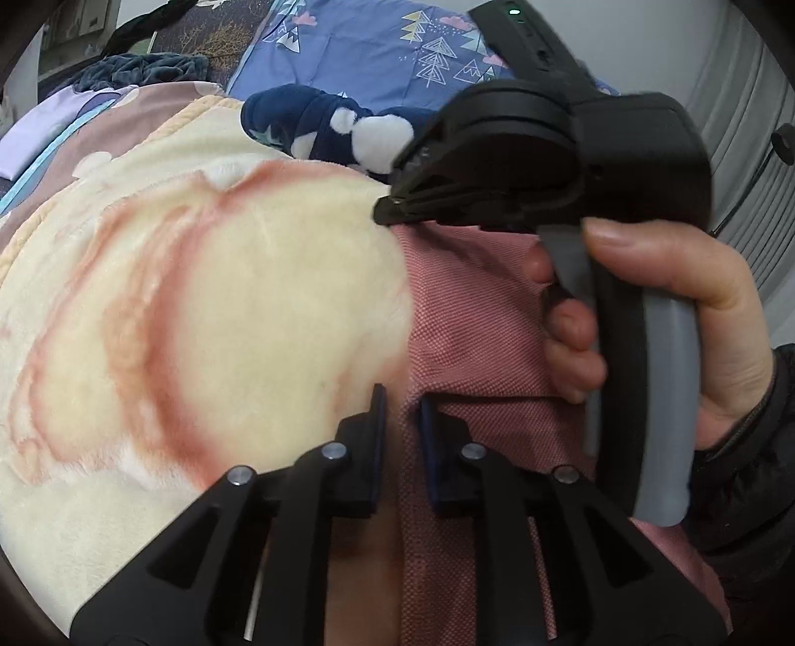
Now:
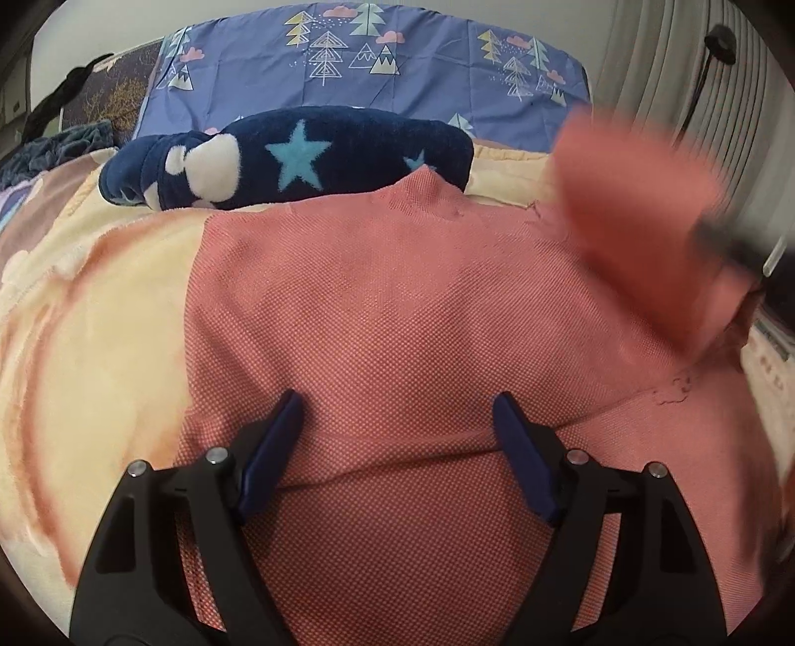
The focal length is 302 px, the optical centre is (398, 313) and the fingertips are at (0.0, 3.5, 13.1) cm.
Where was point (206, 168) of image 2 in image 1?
[375, 140]
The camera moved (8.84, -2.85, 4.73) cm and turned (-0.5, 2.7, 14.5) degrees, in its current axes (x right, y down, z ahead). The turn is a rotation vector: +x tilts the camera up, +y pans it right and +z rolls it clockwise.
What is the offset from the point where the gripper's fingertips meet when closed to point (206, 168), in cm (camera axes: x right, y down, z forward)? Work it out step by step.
Same point in image 1: (375, 140)
Lens distortion: too large to triangulate
Depth by eye ≈ 19.3 cm
Right of the camera ≈ -15.9 cm
Down from the camera ≈ -12.0 cm
Offset = (right, down, depth) - fingertips = (-15.9, -12.0, 19.3) - (0.0, 3.5, 13.1) = (-15.9, -15.5, 6.2) cm
Would closing now pinch that exact spot? no
